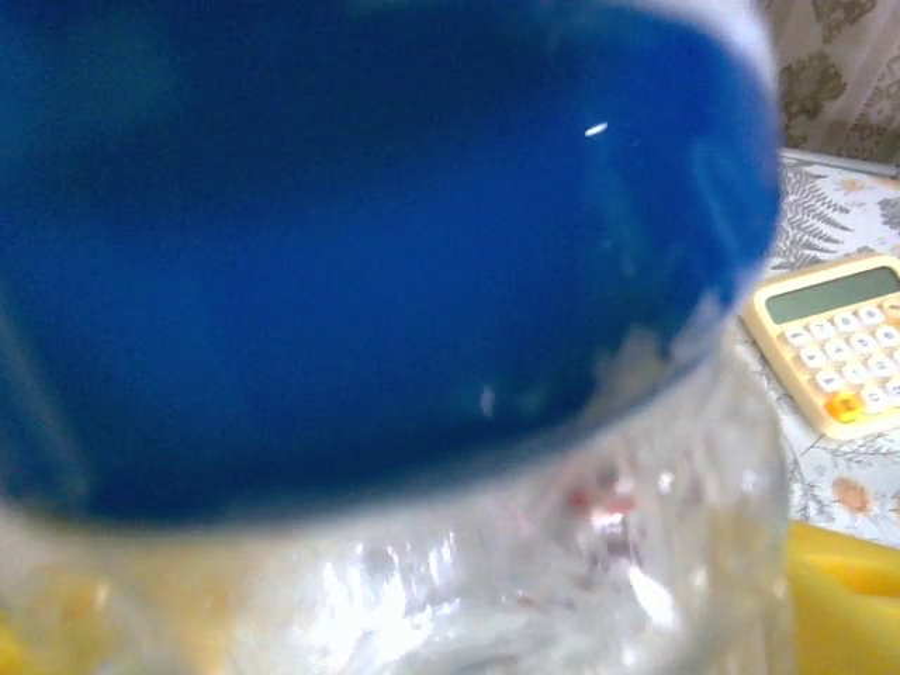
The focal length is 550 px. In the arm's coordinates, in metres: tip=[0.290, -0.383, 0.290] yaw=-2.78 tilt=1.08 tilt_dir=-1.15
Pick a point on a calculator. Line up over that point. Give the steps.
Calculator: at (823, 322)
Spot straight below the gripper: (517, 674)
Error right in the picture ≈ 0.232 m
Error up in the picture ≈ 0.205 m
Picture right, in the arm's axes = (cos(yaw), sin(yaw)) = (cos(-2.78), sin(-2.78)) = (-0.935, -0.354)
Picture up, in the arm's axes = (-sin(yaw), cos(yaw)) = (0.354, -0.935)
Move = error right * picture right + error up * picture up = 0.232 * (-0.935, -0.354) + 0.205 * (0.354, -0.935) = (-0.144, -0.274) m
Goal = tip + move = (0.290, -0.383) + (-0.144, -0.274) = (0.146, -0.657) m
Length of the move = sqrt((-0.144)^2 + (-0.274)^2) = 0.310 m
Lined up to begin with (within 0.02 m)? 0.310 >= 0.02, so no
